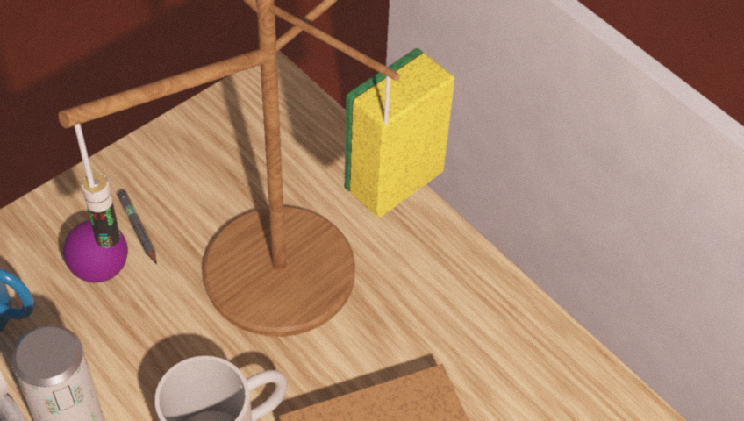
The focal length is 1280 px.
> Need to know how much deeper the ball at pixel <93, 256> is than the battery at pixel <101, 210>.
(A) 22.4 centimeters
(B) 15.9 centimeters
A
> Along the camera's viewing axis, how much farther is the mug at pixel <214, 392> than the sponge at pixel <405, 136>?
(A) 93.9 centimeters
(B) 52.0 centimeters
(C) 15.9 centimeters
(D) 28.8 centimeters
C
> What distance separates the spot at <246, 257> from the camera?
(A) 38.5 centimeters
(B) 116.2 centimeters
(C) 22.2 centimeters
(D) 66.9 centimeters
B
